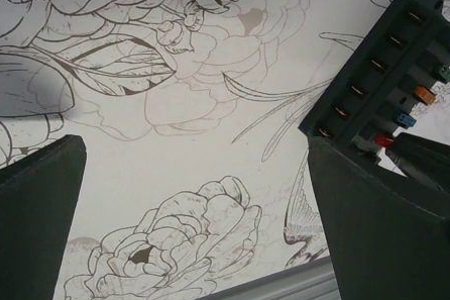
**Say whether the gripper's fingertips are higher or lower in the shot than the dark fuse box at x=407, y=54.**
Lower

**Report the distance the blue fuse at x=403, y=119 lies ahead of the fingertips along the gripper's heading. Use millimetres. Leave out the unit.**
46

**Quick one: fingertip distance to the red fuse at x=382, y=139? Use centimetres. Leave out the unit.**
12.6

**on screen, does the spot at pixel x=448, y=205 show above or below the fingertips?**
Below

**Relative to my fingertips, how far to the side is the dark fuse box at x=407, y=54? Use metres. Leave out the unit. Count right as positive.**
+0.115

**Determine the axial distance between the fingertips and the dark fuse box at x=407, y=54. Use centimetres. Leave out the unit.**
6.7

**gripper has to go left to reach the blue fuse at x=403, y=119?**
No

